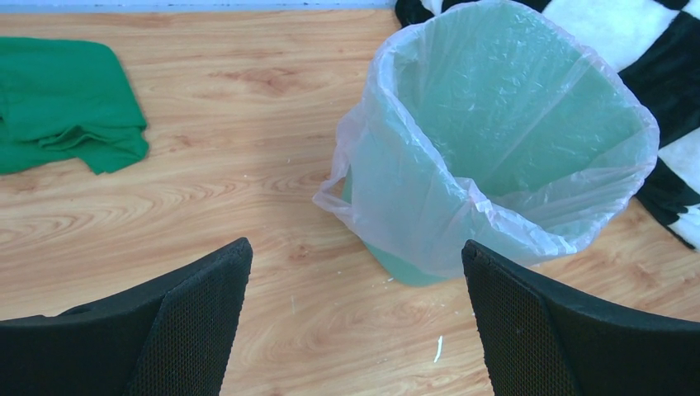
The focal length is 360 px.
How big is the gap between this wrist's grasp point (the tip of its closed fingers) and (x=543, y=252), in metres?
0.151

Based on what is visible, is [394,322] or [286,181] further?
[286,181]

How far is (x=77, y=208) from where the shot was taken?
16.72 inches

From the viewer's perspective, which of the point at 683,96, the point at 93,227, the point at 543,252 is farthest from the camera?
the point at 683,96

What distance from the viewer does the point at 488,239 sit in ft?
0.797

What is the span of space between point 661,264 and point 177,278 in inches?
29.54

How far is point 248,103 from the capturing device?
53.1 centimetres

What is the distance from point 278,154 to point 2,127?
1.045 feet

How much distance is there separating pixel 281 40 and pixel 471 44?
35.1 cm

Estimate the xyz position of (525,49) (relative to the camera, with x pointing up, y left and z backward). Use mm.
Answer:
(152, -168, -351)

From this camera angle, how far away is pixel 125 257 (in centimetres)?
41.6

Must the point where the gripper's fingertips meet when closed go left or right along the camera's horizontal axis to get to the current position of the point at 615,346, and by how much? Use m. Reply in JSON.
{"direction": "right", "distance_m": 0.045}

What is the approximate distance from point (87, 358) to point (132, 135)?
47.4cm

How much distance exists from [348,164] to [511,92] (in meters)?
0.190

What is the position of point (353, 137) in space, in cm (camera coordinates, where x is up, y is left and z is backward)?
(5.9, 0.2, -32.7)

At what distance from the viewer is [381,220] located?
327 mm

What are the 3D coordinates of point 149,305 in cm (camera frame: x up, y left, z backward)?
(-2.3, 4.7, -8.0)

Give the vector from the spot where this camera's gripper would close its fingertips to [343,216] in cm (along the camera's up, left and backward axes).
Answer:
(0.3, 1.2, -22.1)

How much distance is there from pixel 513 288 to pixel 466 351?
414 mm

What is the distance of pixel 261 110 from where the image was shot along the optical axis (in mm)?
532

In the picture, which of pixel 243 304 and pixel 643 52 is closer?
pixel 243 304

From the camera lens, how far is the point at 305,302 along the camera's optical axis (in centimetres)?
44.3

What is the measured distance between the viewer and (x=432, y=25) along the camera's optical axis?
306 mm

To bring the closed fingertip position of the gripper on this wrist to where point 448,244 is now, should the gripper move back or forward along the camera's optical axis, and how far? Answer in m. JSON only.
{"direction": "forward", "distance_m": 0.127}

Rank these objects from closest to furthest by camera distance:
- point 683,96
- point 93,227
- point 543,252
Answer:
point 543,252, point 93,227, point 683,96

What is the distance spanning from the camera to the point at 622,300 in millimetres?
545

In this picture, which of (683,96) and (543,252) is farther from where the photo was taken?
(683,96)
